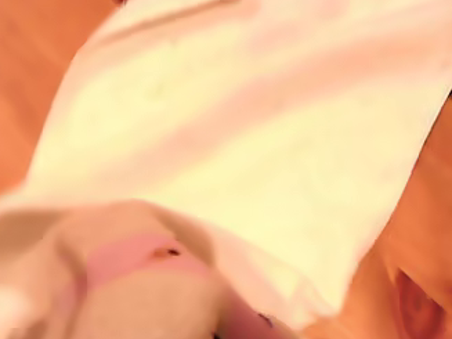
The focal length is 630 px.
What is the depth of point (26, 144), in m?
0.349
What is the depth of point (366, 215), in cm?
33.6
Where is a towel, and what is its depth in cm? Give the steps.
Position in the image: (248, 112)
Opposite edges: (39, 144), (349, 276)
Apparent size = √((349 - 39)² + (276 - 144)²) = 337 px
Physical size ≈ 18.2 cm
Depth = focal length · physical size / apparent size = 630 · 18.2 / 337 = 34.0 cm
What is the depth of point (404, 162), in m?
0.342
